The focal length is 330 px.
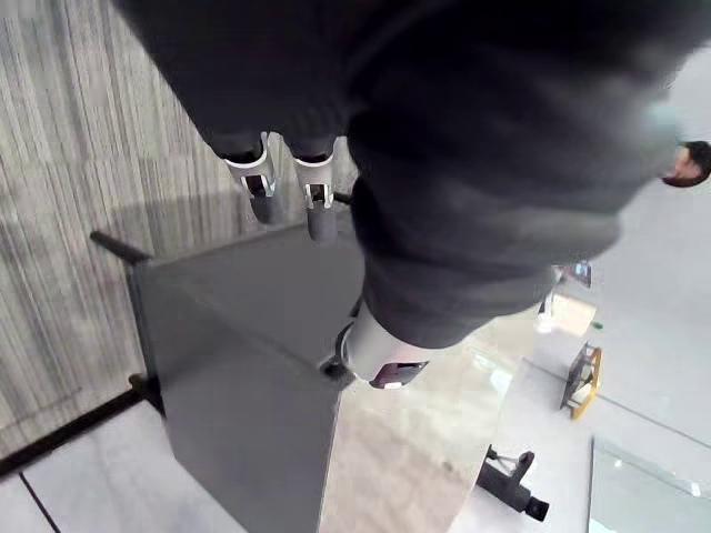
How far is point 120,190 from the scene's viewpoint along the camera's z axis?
2.149 ft

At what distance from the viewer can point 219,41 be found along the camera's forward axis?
6.2 cm

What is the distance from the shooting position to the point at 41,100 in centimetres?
50.8

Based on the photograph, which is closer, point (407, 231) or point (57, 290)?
point (407, 231)

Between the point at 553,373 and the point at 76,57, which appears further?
the point at 553,373

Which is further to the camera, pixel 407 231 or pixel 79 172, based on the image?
pixel 79 172

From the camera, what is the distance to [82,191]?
23.72 inches

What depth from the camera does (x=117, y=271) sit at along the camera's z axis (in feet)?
2.321

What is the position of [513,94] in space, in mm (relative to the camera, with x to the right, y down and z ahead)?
(20, -25, 45)

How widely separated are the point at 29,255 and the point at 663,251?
2035 millimetres

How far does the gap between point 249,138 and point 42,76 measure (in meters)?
0.665

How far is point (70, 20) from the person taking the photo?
1.637 ft

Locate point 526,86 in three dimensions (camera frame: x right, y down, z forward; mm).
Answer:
(21, -25, 44)

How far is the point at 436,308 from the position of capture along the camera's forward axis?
7.6 centimetres

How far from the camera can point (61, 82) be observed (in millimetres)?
521

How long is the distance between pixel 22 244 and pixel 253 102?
736mm

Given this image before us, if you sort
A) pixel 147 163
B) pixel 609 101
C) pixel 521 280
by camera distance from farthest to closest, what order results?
pixel 147 163
pixel 521 280
pixel 609 101

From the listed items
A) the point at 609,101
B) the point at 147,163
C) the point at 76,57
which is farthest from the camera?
the point at 147,163

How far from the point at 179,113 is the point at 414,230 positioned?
82.0cm

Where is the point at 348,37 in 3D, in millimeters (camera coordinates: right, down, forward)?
(-3, -39, 54)

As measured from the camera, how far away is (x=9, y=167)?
1.660 ft

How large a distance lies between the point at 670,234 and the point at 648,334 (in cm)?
43.3

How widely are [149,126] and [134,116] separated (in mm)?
30
